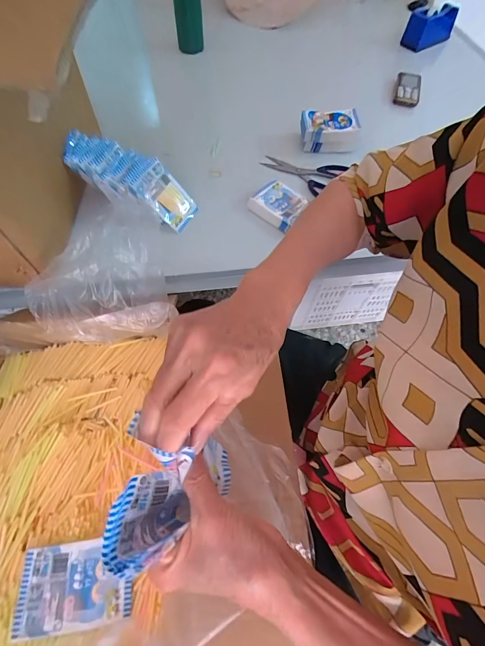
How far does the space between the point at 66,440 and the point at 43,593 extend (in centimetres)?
14.5

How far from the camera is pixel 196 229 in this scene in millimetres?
533

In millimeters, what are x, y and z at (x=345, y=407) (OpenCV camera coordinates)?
(109, 90, 329)

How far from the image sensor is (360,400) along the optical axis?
0.325 metres

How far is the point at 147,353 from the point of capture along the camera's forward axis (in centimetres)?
46.6

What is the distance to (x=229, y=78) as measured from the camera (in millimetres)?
1104

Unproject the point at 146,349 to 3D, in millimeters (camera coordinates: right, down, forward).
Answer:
(-146, 41, 468)

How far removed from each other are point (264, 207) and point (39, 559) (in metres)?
0.551

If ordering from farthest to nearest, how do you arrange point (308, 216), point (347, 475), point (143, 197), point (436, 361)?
point (143, 197), point (308, 216), point (347, 475), point (436, 361)

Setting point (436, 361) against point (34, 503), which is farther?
point (34, 503)

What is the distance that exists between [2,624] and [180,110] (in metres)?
1.457

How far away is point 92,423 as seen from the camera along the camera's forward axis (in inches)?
16.07

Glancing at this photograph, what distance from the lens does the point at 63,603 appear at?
301 mm

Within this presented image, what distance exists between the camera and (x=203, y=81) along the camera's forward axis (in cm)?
110.4

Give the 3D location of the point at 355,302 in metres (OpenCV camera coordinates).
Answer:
(0.401, -0.074, 1.102)

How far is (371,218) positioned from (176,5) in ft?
2.668

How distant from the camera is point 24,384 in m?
0.417

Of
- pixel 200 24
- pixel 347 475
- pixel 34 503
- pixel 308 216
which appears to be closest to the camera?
pixel 347 475

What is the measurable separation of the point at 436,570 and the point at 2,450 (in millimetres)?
449

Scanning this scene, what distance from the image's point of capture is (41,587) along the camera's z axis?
0.306 metres

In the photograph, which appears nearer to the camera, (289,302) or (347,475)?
(289,302)

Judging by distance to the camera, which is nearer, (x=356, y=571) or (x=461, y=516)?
(x=461, y=516)

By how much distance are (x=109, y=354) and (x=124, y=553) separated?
0.991 ft
